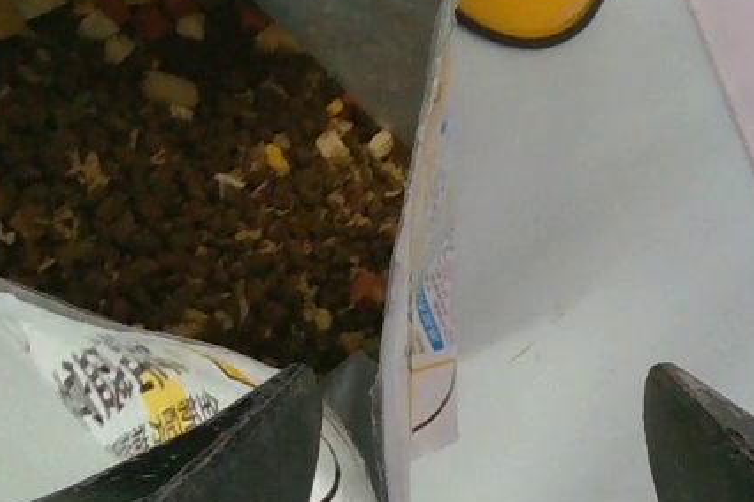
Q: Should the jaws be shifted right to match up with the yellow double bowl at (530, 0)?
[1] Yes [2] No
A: [1]
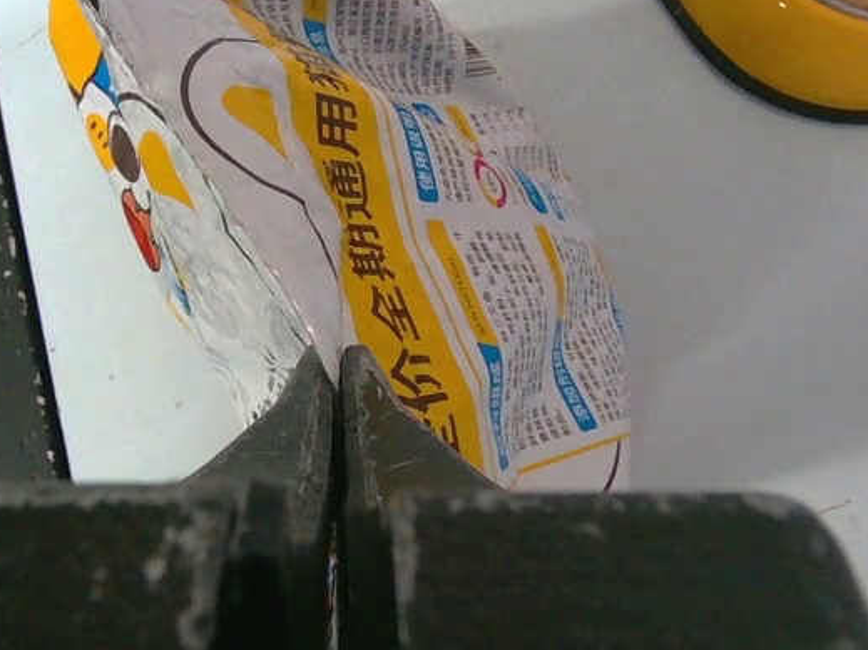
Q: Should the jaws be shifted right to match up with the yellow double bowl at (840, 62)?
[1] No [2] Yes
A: [2]
